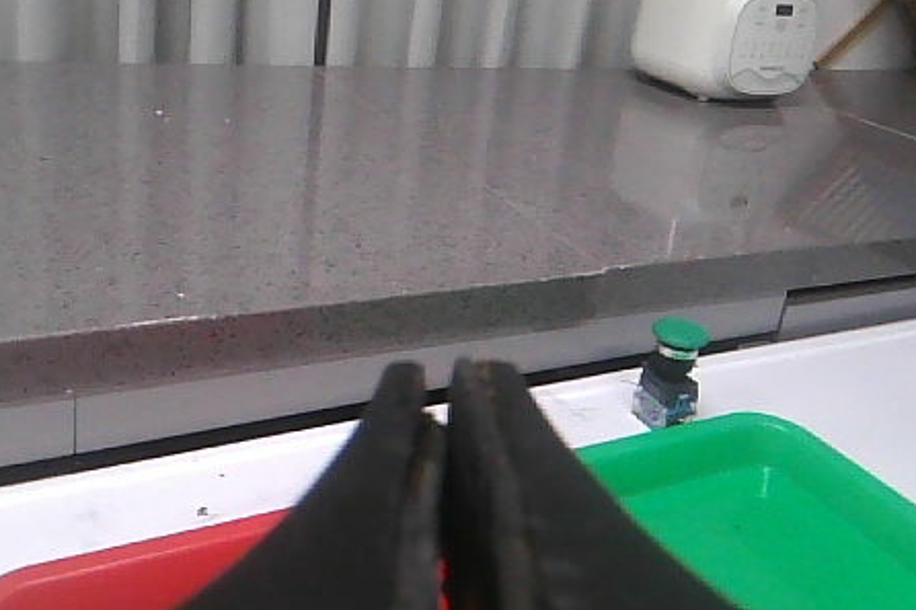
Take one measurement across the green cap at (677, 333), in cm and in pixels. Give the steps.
Physical size ≈ 4.0 cm
Opposite edges: (654, 333), (707, 333)
Size in the image = 707 - 654 = 53 px
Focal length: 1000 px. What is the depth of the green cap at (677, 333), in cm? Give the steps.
Depth = focal length × physical size / size in the image = 1000 × 4.0 / 53 = 75.5 cm
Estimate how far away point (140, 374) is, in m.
0.602
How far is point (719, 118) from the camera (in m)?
1.285
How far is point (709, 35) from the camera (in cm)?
131.1
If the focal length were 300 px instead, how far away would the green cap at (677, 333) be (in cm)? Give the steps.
Depth = focal length × physical size / size in the image = 300 × 4.0 / 53 = 22.6 cm
